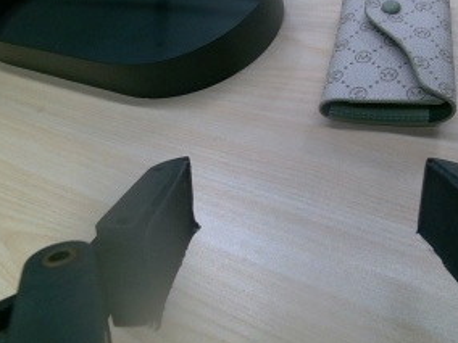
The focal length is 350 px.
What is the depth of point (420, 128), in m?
0.179
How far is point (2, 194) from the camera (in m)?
0.207
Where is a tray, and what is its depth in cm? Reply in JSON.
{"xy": [141, 31], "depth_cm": 27.6}
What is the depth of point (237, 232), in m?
0.165
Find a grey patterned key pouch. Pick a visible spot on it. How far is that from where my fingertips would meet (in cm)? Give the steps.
Where the fingertips would meet: pixel (302, 177), depth ~ 11.2 cm
Grey patterned key pouch: pixel (391, 87), depth ~ 17.2 cm
Forward = object depth - fingertip depth = 17.2 - 11.2 = 6.0 cm
Right of the fingertips ~ 4.8 cm
Down from the fingertips ~ -4.1 cm
Total distance = sqrt(forward**2 + right**2 + down**2) = sqrt(6.0**2 + 4.8**2 + (-4.1)**2) = 8.7 cm
